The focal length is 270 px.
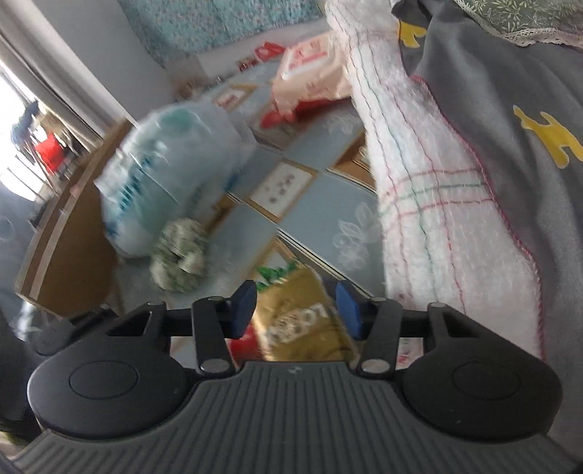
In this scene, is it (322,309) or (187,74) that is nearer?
(322,309)

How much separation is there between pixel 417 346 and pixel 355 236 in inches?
4.42

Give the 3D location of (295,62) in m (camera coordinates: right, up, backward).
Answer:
(0.000, 0.228, -0.345)

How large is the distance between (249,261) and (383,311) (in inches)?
7.36

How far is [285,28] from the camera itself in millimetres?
1473

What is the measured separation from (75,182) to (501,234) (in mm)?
826

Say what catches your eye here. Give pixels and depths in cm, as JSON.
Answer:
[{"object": "gold pack", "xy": [302, 317], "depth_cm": 16.3}]

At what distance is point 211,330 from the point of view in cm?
7.2

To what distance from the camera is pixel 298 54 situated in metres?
0.354

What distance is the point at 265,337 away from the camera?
16.5cm

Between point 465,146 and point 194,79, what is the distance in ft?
6.912

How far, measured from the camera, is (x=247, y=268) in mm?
252

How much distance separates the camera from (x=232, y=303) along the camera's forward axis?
0.097 meters

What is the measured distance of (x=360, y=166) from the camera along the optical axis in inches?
9.85

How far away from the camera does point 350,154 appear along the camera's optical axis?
0.266 m

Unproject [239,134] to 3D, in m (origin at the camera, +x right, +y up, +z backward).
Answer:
(-0.076, 0.118, -0.354)

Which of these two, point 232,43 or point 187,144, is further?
point 232,43

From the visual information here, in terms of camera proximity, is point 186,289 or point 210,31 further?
point 210,31
